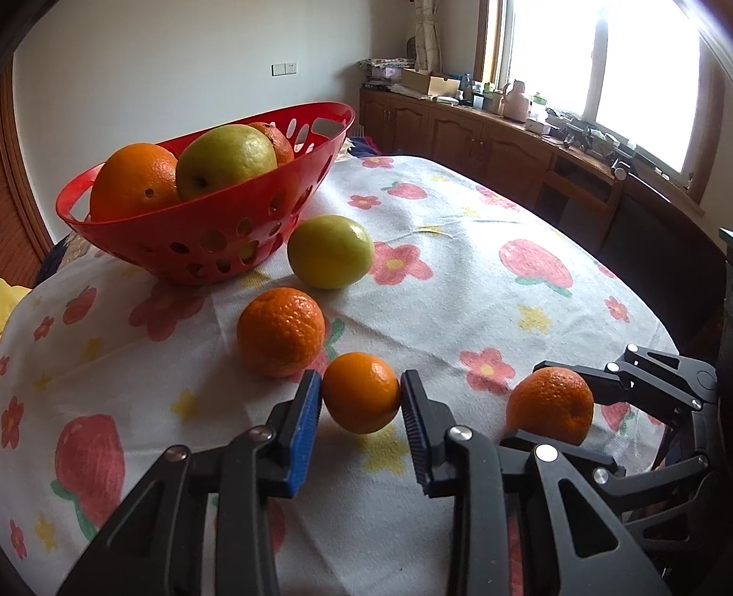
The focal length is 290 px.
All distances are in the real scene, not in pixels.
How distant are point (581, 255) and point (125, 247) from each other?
15.64 inches

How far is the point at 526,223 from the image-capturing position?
291 millimetres

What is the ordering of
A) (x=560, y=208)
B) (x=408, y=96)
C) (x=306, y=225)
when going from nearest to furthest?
(x=306, y=225), (x=560, y=208), (x=408, y=96)

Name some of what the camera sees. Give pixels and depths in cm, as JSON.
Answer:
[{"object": "flowery cloth", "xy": [461, 284], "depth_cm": 20.8}, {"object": "red basket", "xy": [215, 256], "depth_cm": 15.9}, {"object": "green fruit", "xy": [331, 252], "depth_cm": 17.0}]

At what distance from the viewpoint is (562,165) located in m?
0.936

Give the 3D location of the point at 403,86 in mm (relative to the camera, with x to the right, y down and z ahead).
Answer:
(247, -1381, 1515)

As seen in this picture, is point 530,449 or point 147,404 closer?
point 530,449

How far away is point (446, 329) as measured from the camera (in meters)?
0.176

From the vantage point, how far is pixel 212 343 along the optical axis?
0.159 meters

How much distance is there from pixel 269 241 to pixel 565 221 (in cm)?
161.4

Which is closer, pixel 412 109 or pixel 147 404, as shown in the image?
pixel 147 404

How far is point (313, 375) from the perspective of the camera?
110 millimetres

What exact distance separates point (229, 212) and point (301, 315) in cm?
6.3

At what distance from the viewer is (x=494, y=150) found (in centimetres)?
117.2

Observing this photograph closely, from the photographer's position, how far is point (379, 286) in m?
0.201

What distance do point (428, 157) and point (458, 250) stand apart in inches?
62.86

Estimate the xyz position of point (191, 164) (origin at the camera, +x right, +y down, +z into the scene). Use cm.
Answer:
(-8.6, -6.7, 11.4)

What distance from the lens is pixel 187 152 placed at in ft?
0.375
